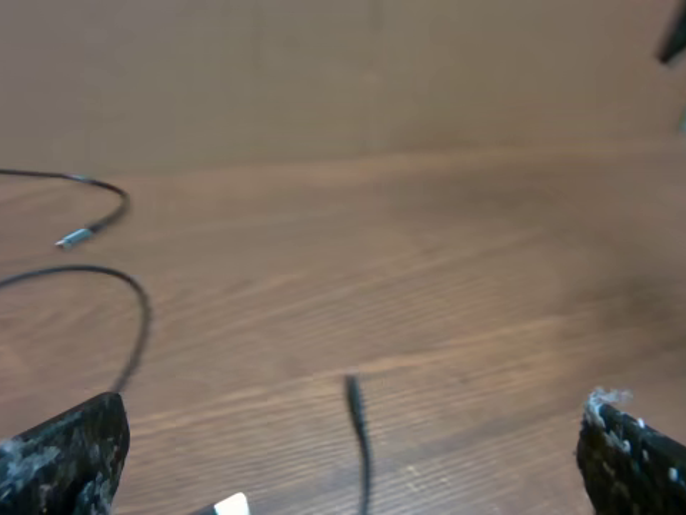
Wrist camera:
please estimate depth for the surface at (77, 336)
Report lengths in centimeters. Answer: 33.5 cm
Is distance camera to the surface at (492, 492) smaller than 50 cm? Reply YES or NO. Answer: YES
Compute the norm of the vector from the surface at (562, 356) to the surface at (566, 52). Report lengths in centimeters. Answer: 56.6 cm
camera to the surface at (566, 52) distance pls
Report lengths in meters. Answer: 0.705 m
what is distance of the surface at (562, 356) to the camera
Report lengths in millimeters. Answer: 342 mm
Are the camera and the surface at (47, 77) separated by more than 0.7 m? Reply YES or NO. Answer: NO
